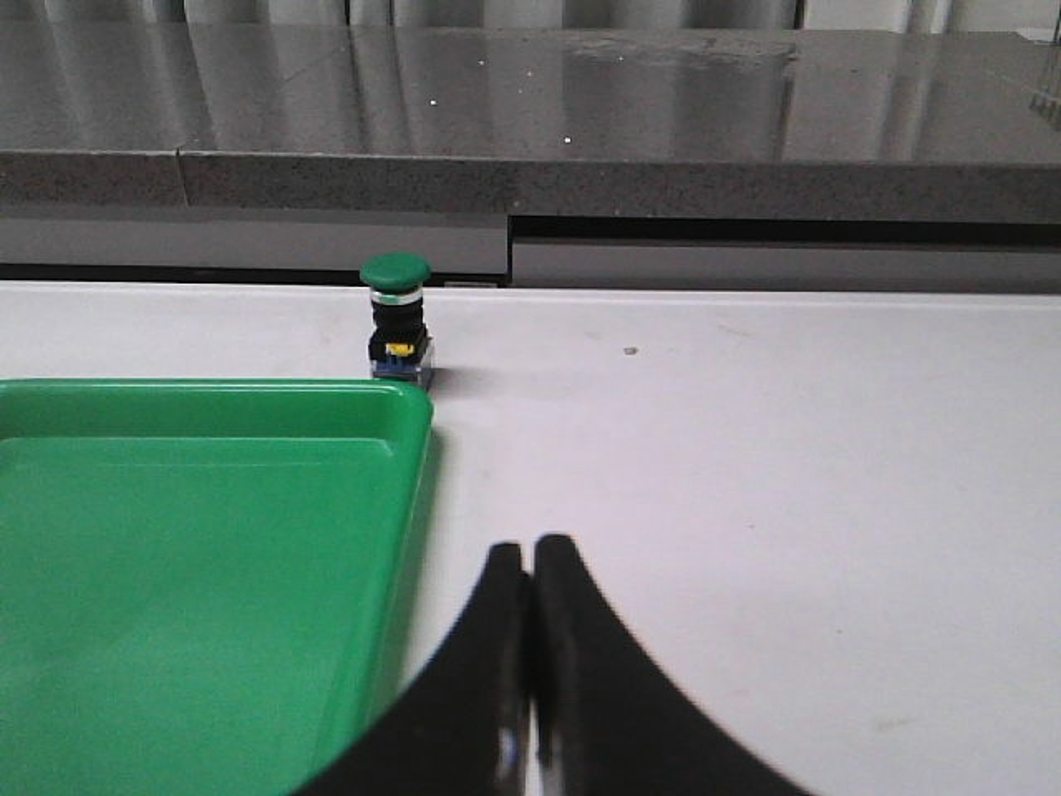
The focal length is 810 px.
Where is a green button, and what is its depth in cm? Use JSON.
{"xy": [395, 272], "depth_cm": 43.9}
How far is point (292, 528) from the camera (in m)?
0.37
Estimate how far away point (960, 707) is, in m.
0.30
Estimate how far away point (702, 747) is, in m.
0.07
